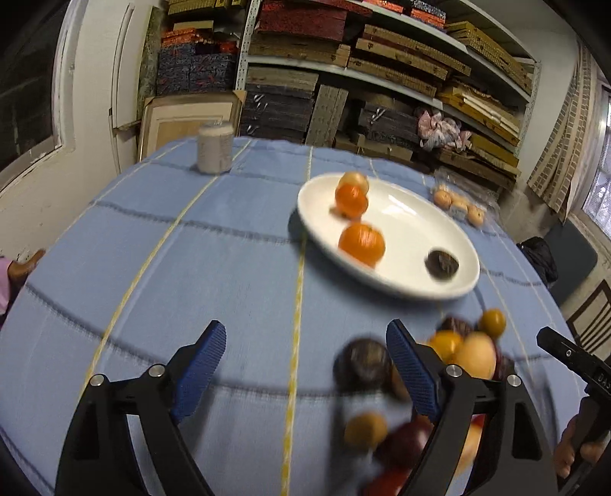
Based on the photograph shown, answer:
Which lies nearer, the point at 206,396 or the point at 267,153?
the point at 206,396

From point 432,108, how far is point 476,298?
54.30 inches

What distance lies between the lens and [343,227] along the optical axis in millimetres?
297

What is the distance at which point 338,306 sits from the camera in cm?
21.0

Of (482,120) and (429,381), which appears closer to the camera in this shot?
(429,381)

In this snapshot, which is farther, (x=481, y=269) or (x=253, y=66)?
(x=253, y=66)

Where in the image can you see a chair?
(592, 317)

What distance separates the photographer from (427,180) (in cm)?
57.7

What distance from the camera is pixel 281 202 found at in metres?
0.33

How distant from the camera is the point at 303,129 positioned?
47.52 inches

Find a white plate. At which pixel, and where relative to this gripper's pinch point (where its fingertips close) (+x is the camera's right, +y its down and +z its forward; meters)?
(416, 225), offset (0.178, -0.089, 0.216)

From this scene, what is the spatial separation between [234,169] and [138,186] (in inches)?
7.00

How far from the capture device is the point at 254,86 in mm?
1027

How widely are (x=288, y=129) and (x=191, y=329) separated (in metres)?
1.32

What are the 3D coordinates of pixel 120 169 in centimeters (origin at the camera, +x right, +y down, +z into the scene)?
(-113.1, -54.4, 101.3)

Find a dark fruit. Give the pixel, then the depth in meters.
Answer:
[442,263], 0.244 meters

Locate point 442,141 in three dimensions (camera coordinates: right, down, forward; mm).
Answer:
(778, -676, 1059)

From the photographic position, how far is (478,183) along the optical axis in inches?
48.10

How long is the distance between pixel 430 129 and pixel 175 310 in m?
1.46

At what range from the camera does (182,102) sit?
0.97 m
